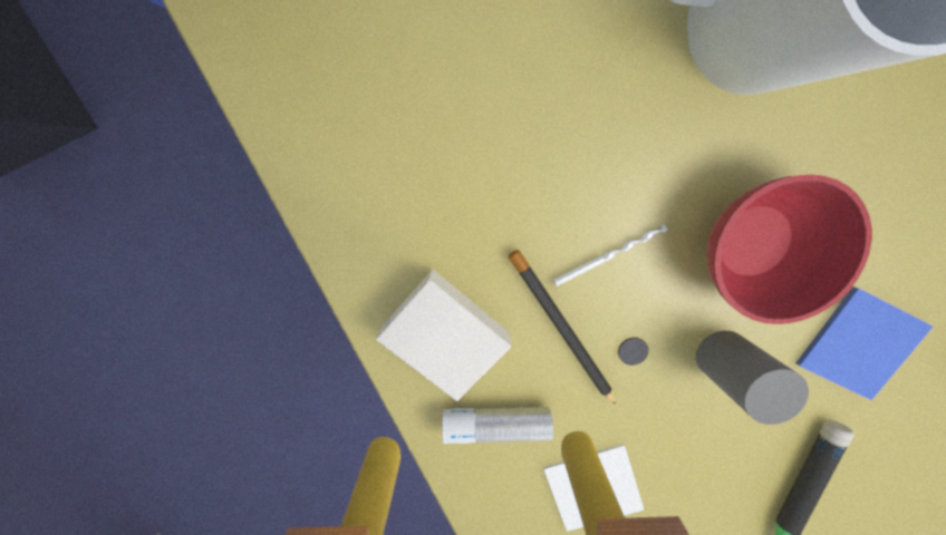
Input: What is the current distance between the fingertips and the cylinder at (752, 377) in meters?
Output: 0.162
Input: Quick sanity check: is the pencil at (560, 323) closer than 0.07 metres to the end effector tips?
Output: no
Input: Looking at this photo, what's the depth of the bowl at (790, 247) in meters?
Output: 0.241
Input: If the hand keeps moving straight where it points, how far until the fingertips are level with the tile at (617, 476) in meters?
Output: 0.113
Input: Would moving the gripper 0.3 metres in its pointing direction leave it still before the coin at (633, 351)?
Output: no
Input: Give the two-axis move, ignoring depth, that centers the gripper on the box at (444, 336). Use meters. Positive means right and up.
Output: (-0.019, +0.001)
